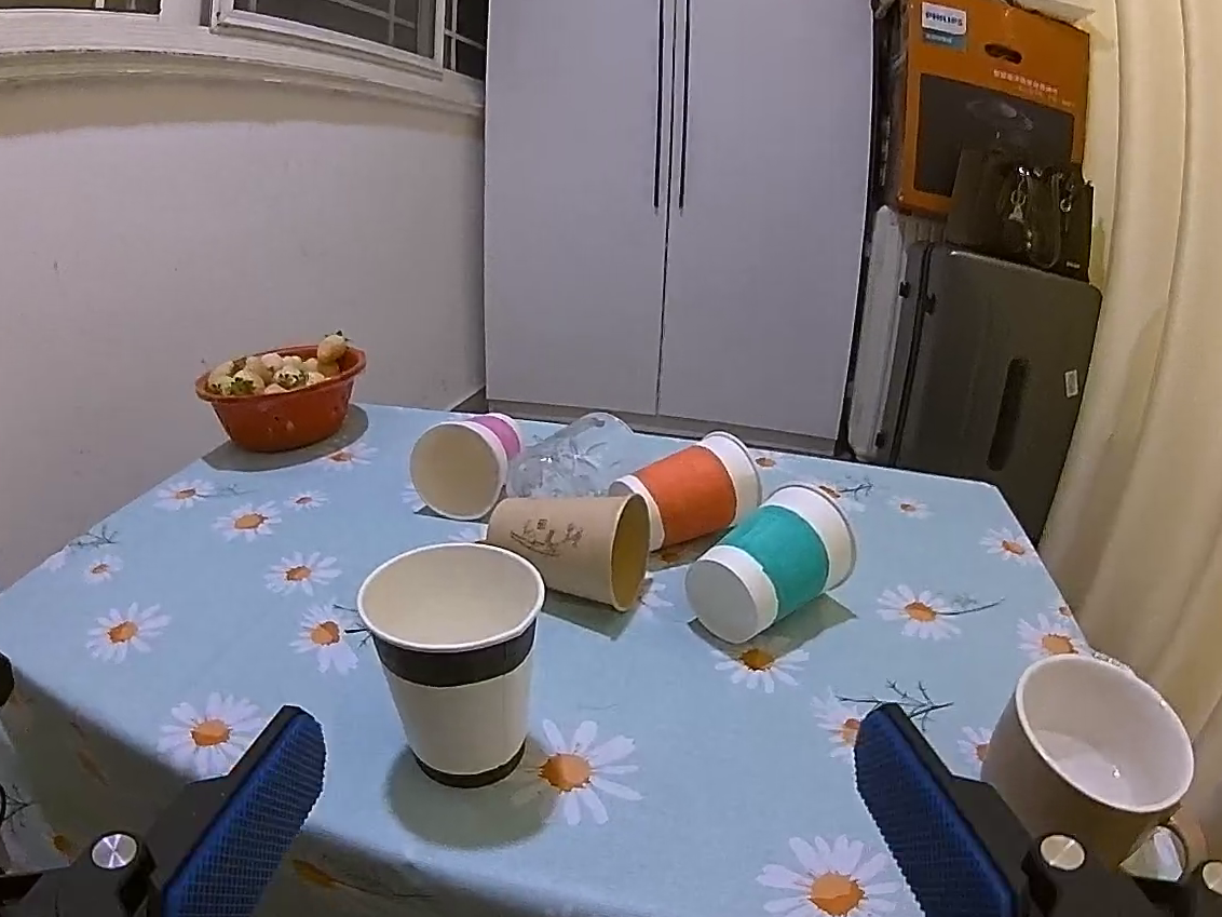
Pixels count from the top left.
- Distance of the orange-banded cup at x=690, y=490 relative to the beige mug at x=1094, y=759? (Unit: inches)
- 11.9 in
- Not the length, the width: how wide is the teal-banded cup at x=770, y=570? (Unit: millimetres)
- 62 mm
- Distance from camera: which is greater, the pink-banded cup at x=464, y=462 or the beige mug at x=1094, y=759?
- the pink-banded cup
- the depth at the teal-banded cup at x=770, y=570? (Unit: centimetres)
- 35.4 cm
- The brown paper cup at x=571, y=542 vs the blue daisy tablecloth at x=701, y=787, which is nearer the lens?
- the blue daisy tablecloth
